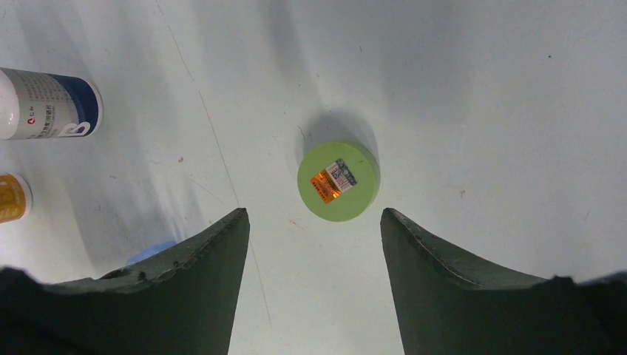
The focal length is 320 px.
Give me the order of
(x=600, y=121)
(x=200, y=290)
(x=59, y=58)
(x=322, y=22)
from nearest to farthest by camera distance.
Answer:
1. (x=200, y=290)
2. (x=600, y=121)
3. (x=322, y=22)
4. (x=59, y=58)

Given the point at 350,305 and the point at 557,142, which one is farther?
the point at 350,305

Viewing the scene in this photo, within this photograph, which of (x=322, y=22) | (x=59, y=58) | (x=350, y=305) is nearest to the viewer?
(x=322, y=22)

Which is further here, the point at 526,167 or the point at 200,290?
the point at 526,167

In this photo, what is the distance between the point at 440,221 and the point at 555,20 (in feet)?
0.39

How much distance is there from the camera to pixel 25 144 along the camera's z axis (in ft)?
1.04

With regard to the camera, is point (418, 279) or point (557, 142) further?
point (557, 142)

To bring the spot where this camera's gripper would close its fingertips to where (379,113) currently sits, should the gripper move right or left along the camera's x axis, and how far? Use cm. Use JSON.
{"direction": "right", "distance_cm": 3.9}

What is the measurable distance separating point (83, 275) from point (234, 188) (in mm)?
211

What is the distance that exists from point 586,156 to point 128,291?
0.20 m

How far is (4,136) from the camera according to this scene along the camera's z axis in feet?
0.73

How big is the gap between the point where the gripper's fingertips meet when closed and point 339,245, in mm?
74

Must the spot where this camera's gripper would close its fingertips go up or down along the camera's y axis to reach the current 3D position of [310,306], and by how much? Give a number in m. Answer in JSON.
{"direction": "down", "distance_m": 0.076}

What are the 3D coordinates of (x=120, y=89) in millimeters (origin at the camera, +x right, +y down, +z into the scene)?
(-162, -74, 261)

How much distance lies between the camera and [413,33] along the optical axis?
0.18m

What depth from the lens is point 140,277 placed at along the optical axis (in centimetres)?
7.1

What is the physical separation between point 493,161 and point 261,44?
16.1 centimetres

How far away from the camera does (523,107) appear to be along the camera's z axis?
16.6 centimetres

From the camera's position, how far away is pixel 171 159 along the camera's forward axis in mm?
254

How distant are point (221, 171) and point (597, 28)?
0.766ft

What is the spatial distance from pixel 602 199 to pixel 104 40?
35.7 cm

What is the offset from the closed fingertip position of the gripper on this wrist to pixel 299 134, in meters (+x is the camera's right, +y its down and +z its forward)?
(-0.010, -0.046, 0.063)

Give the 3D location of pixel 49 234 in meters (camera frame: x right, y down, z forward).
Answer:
(-0.277, 0.058, 0.327)

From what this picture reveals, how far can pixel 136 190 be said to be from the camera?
273 millimetres

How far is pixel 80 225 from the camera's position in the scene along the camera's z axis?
307 mm

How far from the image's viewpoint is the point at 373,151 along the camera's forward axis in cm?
19.8

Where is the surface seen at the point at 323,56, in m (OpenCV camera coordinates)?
(0.005, -0.076, 0.199)
